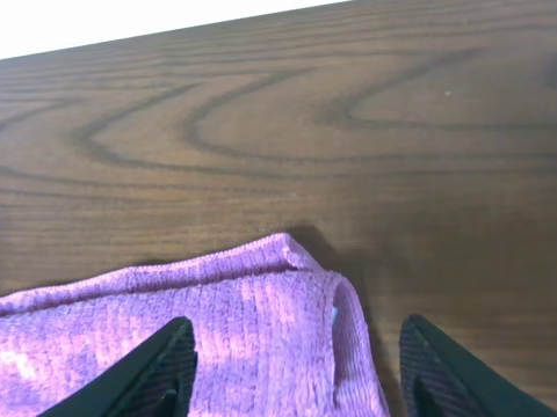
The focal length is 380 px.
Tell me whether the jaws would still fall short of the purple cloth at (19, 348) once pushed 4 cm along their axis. Yes.
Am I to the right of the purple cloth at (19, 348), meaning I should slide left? Yes.
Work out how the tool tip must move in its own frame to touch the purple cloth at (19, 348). 14.9 cm left, then 8.3 cm down, then 7.9 cm forward.
